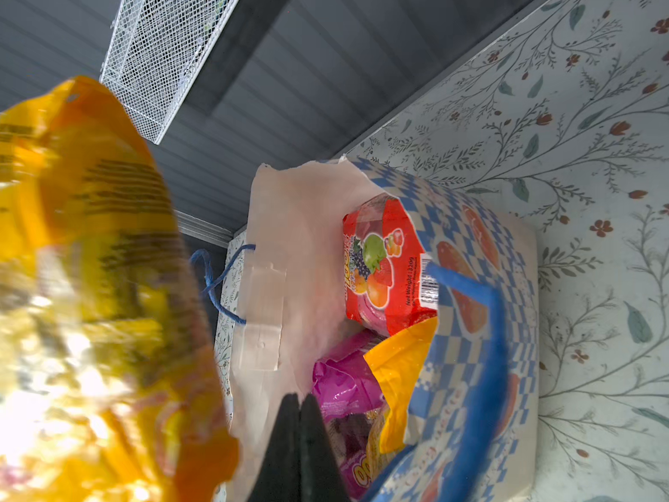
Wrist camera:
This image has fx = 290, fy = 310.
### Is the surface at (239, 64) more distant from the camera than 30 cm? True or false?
true

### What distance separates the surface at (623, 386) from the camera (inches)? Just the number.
11.6

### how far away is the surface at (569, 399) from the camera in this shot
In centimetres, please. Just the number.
31.4

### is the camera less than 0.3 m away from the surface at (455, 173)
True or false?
false

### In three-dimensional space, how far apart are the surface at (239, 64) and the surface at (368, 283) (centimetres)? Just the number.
46.2

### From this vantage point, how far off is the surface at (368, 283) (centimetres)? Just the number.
32.2

